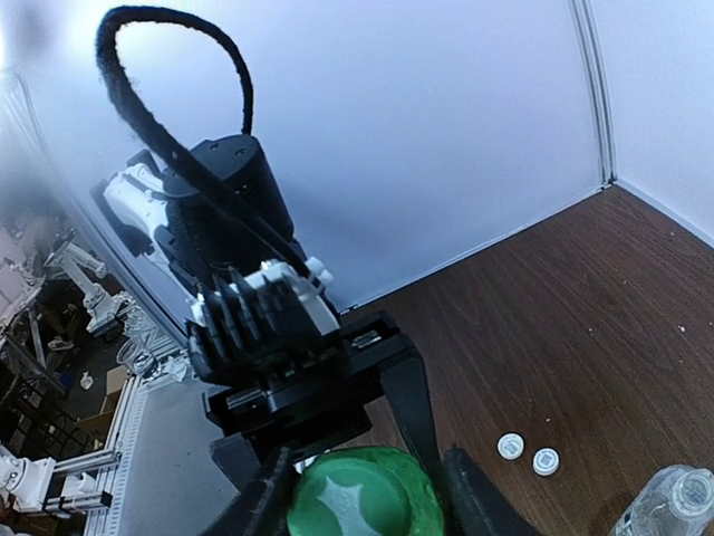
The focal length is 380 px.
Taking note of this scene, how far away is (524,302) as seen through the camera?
0.561 meters

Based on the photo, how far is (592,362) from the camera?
430mm

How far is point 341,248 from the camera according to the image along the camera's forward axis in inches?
27.64

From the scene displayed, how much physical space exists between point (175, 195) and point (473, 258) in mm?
606

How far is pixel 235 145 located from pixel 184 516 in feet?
1.939

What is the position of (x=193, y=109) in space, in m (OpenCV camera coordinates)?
(-0.269, -0.248, 0.528)

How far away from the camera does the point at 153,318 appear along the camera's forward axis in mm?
705

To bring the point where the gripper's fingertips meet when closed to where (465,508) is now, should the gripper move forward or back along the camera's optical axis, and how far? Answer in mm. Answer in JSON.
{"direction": "back", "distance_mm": 23}

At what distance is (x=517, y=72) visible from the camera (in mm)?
588

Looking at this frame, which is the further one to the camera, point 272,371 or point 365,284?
point 365,284

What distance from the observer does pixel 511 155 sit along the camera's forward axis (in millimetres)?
671

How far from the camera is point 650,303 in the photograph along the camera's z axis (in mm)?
445

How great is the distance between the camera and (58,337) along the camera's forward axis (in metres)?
2.781

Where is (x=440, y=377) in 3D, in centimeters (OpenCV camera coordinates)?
(11.2, 16.2, 52.4)

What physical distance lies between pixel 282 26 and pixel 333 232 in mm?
367

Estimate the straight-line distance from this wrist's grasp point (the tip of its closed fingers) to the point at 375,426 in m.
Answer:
0.443

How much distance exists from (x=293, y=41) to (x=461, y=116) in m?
0.311

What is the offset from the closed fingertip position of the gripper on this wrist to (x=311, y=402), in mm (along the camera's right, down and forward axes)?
(-24, 5, 64)

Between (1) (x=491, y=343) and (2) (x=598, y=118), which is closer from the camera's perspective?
(1) (x=491, y=343)

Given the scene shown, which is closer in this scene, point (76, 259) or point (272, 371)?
point (272, 371)

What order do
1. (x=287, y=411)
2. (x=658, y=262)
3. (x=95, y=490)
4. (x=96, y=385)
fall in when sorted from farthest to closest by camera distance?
(x=96, y=385)
(x=95, y=490)
(x=658, y=262)
(x=287, y=411)

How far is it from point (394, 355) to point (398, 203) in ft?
1.768

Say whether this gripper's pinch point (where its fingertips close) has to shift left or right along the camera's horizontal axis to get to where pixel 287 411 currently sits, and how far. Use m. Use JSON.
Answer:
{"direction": "left", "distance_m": 0.034}

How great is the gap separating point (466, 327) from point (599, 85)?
55.5cm

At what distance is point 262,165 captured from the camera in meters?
0.181

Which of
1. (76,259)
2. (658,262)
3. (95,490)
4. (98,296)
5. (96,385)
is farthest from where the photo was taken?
(96,385)

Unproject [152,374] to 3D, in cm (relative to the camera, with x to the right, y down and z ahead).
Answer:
(-52.4, 27.1, 82.0)
